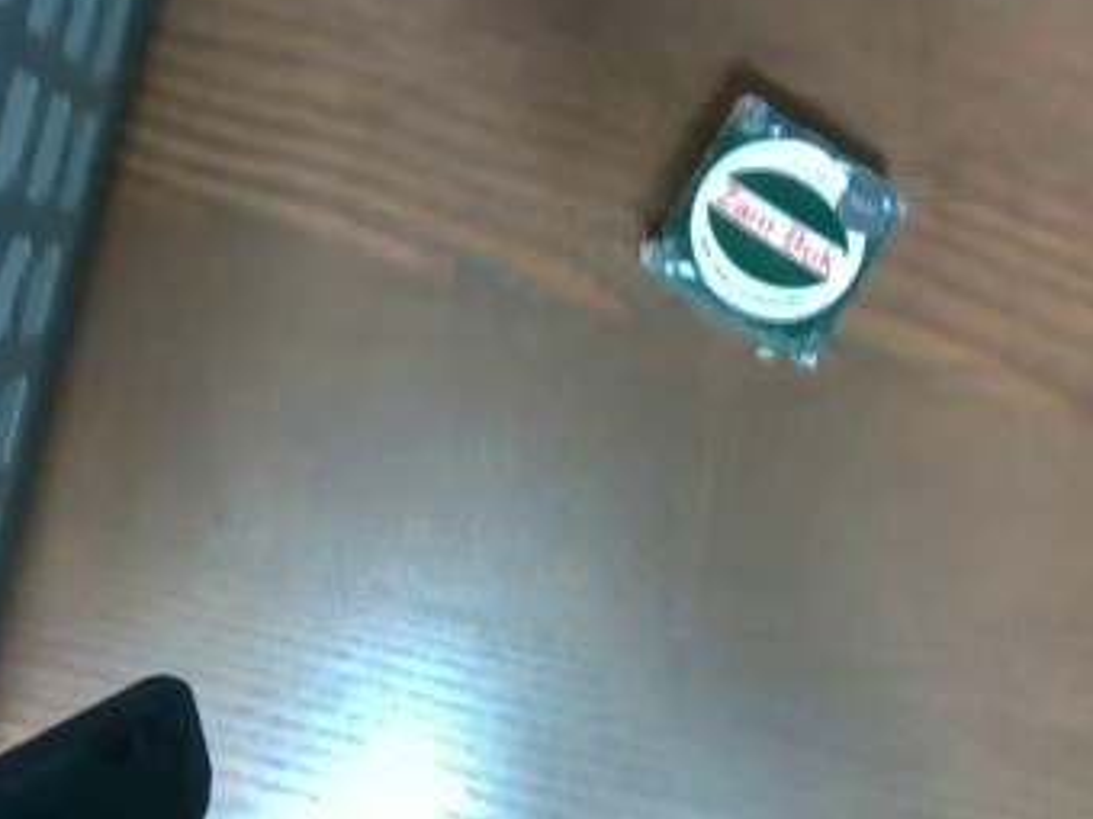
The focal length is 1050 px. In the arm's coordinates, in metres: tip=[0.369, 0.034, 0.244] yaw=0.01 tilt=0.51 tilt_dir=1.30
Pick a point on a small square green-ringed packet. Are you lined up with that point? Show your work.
Small square green-ringed packet: pixel (766, 242)
Spot straight below the gripper: (579, 498)
Offset right in the image ≈ 0.056 m
Offset up in the image ≈ 0.082 m
Image right, in the arm's axes = (cos(yaw), sin(yaw)) = (cos(0.01), sin(0.01)) = (1.000, 0.010)
Image up, in the arm's axes = (-sin(yaw), cos(yaw)) = (-0.010, 1.000)
Move = offset right · image right + offset up · image up = 0.056 · (1.000, 0.010) + 0.082 · (-0.010, 1.000) = (0.055, 0.083) m
New position = tip + move = (0.369, 0.034) + (0.055, 0.083) = (0.424, 0.117) m
Length of the move = √(0.055² + 0.083²) = 0.100 m
Lined up (within 0.02 m)? 0.100 ≥ 0.02, so no
